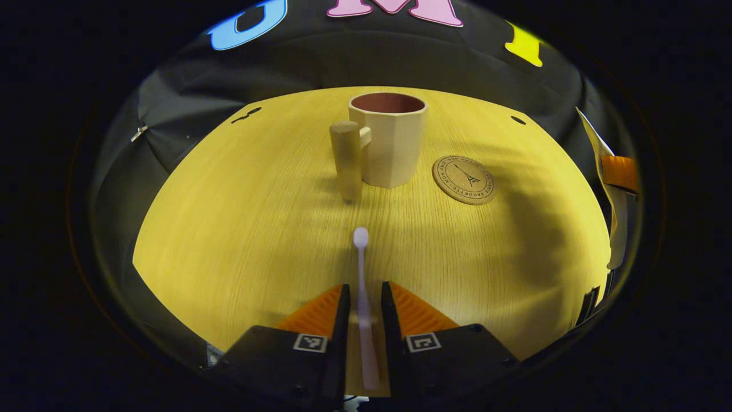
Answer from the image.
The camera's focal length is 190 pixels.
The distance between the camera and the spot at pixel (226, 170) comes out to 10.1 inches.
In the depth comparison of the spot at pixel (424, 161) and the spot at pixel (453, 193), the closer one is the spot at pixel (453, 193).
Comparing the spot at pixel (362, 299) and the spot at pixel (323, 143), the more distant object is the spot at pixel (323, 143).
A string stretched from the spot at pixel (362, 299) to the spot at pixel (323, 143) would measure 10.1 inches.
In the comparison between the spot at pixel (326, 297) and the spot at pixel (472, 125), the closer to the camera is the spot at pixel (326, 297).
Measured in 3D, the distance from the spot at pixel (326, 297) to the spot at pixel (226, 170) is 12.1 inches.
